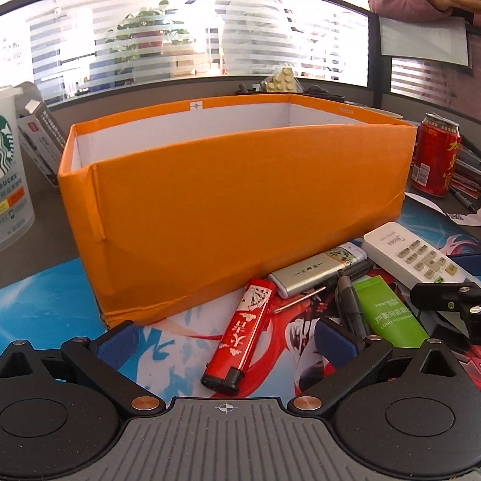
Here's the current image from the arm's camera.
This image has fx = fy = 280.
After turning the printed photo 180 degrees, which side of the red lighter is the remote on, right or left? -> left
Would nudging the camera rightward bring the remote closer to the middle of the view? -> yes
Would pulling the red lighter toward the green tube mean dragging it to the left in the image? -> no
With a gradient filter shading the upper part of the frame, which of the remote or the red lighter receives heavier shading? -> the remote
